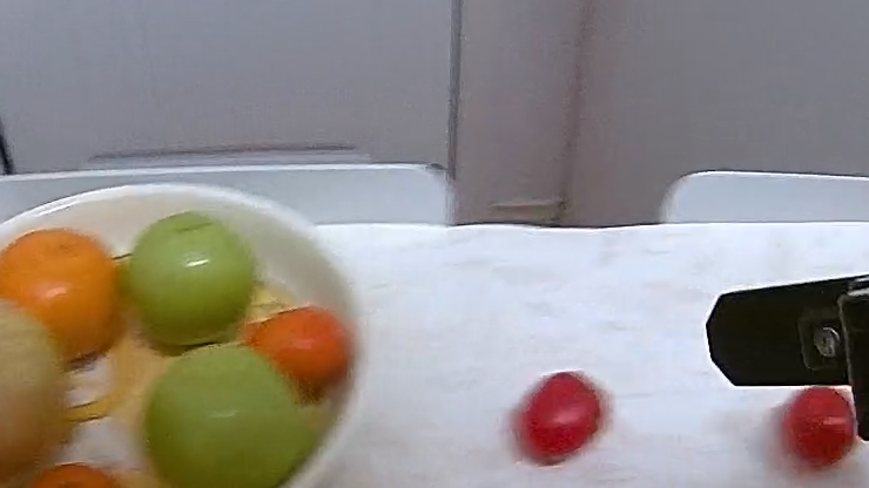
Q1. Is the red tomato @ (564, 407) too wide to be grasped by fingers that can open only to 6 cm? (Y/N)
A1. N

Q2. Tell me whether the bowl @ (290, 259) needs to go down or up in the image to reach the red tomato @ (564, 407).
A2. Down

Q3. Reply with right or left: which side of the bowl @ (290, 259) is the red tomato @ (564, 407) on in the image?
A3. Right

